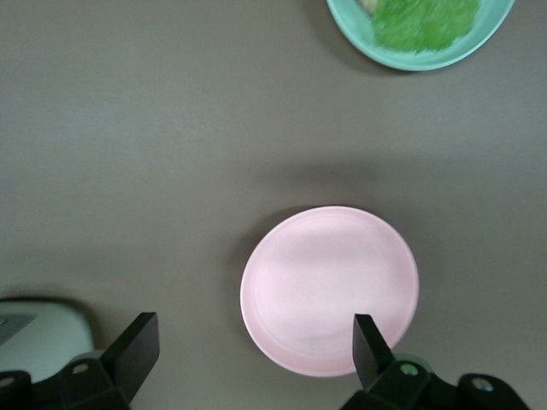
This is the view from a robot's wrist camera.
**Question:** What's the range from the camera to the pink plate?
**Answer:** 0.387 m

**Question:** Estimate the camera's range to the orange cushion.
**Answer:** can't see any orange cushion

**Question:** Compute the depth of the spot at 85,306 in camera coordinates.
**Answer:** 0.375 m

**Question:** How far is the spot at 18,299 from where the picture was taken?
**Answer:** 0.369 m

